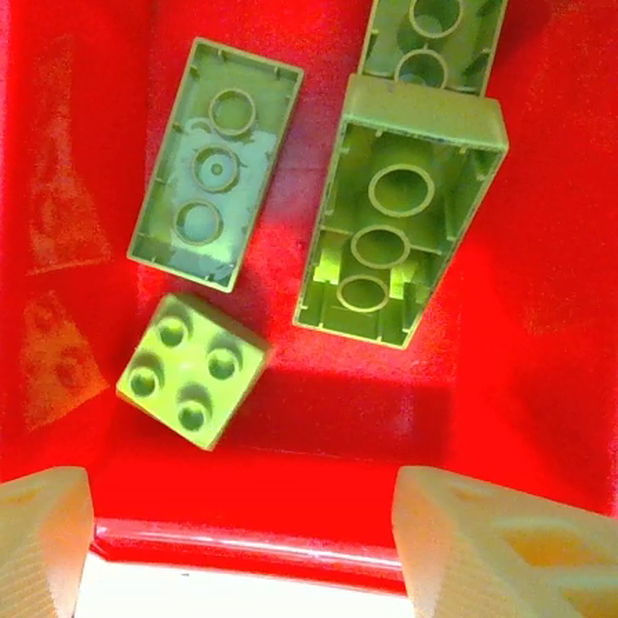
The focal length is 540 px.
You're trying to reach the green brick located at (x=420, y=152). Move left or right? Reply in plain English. To line up with the green brick located at (x=420, y=152), the gripper must shift right.
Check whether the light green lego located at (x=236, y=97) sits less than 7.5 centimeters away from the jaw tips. No.
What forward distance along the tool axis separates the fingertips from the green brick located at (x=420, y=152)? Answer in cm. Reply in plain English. Projected onto the approach axis, the distance from the fingertips to the green brick located at (x=420, y=152) comes to 4.2 centimeters.
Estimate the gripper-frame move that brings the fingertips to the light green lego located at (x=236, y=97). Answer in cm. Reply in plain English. Using the gripper's own axes, the move from the fingertips to the light green lego located at (x=236, y=97) is 0.1 centimeters left, 5.5 centimeters up and 8.8 centimeters forward.
